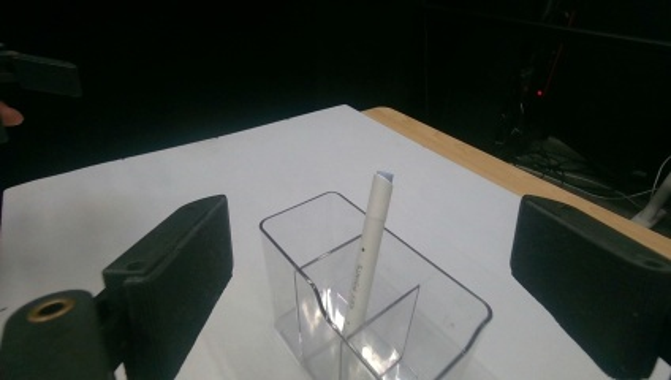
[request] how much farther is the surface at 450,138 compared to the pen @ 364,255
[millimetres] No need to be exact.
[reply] approx. 398 millimeters
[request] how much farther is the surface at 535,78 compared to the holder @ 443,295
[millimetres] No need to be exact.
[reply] approx. 1623 millimeters
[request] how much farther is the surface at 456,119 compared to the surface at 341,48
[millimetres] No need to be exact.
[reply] approx. 492 millimeters
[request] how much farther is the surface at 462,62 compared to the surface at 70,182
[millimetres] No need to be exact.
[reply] approx. 1058 millimeters
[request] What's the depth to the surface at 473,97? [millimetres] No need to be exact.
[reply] approx. 1564 millimeters
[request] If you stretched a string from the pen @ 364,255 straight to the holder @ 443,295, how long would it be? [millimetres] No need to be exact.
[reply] approx. 49 millimeters
